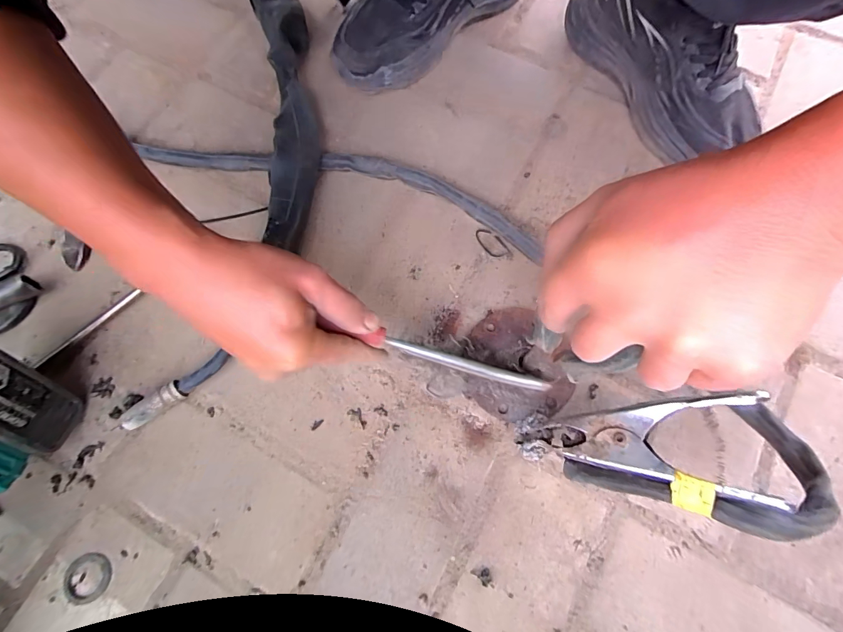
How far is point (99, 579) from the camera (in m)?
0.312
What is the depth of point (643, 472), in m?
0.246
